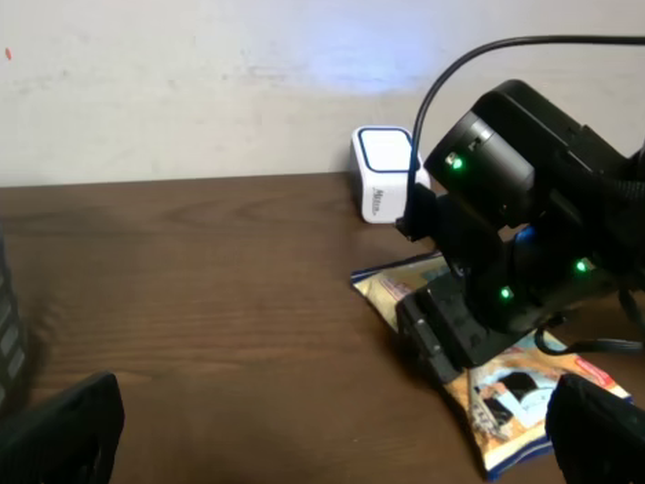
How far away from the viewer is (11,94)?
536mm

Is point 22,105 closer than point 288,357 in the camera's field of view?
No

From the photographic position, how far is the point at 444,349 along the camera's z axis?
317 mm

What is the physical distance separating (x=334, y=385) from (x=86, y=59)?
47.0 centimetres

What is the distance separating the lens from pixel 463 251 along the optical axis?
0.298 m

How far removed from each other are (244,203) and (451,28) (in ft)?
1.194

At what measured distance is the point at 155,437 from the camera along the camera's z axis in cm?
32.0

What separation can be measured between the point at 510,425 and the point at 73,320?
375 mm

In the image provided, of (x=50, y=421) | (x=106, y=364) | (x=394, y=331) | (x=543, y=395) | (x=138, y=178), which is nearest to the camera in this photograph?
(x=50, y=421)

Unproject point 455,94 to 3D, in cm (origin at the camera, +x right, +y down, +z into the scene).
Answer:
(19.5, -21.6, 65.0)

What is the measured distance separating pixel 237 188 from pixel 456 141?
0.429 metres

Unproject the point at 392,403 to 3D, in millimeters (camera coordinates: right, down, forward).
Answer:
(56, 129, 357)

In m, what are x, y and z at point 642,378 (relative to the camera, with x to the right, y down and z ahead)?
(0.288, 0.123, 0.391)

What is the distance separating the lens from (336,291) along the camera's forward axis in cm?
46.2

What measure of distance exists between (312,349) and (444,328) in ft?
0.432

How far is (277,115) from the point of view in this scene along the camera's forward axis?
2.019 feet

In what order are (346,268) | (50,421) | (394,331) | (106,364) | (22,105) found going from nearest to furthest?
1. (50,421)
2. (106,364)
3. (394,331)
4. (346,268)
5. (22,105)

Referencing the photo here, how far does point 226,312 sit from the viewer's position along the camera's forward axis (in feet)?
1.404

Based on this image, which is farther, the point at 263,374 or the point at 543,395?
the point at 263,374

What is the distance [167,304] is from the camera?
1.416 ft

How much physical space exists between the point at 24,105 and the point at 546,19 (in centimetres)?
69.5

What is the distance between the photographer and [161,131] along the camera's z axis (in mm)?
596
